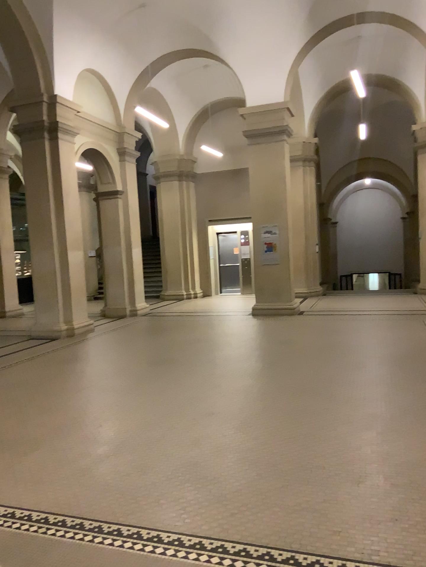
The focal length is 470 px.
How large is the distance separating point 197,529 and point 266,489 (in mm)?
588

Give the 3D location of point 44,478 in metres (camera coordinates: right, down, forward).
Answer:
(-1.19, 1.43, 3.34)

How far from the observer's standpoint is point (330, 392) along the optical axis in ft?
15.8

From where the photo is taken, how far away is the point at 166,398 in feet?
16.1

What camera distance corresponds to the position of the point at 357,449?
3512 mm

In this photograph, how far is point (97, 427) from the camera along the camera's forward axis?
4.22 metres

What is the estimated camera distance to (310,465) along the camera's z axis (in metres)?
3.31

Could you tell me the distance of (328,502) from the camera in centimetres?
283

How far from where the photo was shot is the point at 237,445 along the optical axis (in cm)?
372

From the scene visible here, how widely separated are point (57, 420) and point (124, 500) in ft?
5.62

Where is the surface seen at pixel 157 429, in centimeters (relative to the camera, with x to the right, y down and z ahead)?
(-48, 133, 411)

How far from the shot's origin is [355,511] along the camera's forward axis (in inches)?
107

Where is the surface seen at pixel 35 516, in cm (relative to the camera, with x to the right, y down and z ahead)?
(-107, 145, 285)

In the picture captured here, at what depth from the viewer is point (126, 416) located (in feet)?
14.6
